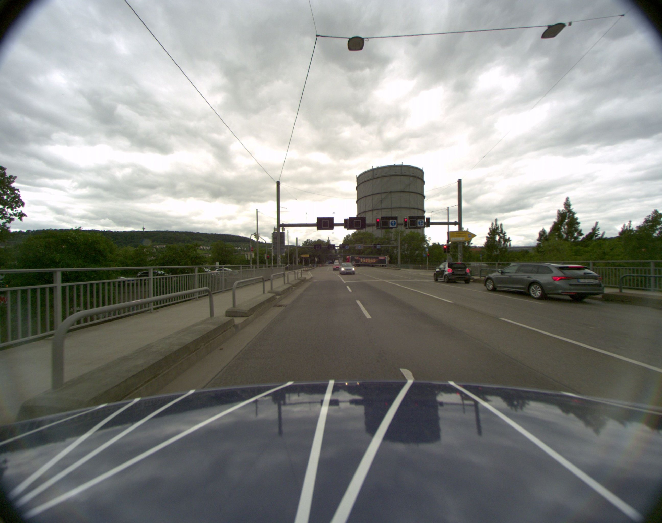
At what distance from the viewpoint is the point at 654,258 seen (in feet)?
56.8

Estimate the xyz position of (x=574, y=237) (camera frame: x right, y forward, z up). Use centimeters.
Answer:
(2573, 2466, 286)

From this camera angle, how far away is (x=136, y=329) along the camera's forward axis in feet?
18.2

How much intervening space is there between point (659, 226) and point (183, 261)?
3933 centimetres

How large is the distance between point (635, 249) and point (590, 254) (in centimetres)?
233

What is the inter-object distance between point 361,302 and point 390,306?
4.83 feet

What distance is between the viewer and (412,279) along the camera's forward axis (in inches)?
877

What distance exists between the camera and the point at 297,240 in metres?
57.1

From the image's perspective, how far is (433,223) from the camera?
81.3 ft

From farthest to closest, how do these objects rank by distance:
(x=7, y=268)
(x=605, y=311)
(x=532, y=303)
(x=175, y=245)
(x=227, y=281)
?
(x=7, y=268)
(x=175, y=245)
(x=227, y=281)
(x=532, y=303)
(x=605, y=311)

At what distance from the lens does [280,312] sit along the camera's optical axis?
801 cm

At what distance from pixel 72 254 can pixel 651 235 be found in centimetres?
5132

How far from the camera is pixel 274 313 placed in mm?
7945

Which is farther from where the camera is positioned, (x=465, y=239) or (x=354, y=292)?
(x=465, y=239)

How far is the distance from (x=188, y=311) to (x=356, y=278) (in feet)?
60.3

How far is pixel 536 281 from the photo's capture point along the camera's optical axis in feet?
30.3

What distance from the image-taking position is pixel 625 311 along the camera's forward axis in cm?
776

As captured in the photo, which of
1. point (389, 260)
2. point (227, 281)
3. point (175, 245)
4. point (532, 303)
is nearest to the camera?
point (532, 303)

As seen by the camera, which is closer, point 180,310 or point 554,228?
point 180,310

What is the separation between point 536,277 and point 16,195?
50276mm

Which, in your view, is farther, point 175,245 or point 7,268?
point 7,268

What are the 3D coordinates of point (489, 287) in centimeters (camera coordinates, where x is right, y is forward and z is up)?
(814, 1204, -123)

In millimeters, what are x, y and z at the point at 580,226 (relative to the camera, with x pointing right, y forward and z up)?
(25946, 24321, 3936)
